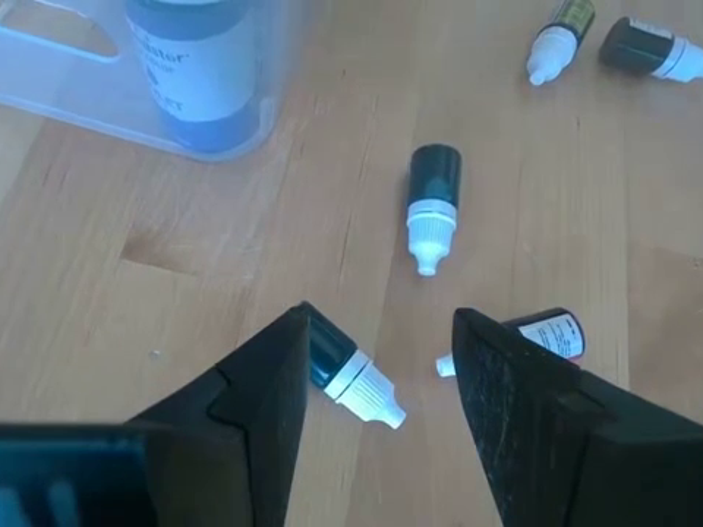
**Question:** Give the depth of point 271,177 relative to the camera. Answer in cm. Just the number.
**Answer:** 18.1

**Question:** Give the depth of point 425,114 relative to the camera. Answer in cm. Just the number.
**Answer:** 20.2

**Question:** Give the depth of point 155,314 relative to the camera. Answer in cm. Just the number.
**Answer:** 15.6

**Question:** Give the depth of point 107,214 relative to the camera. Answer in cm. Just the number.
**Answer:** 16.6

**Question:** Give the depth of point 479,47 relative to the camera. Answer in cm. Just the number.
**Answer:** 22.1

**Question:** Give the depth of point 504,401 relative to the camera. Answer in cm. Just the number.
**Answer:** 8.1

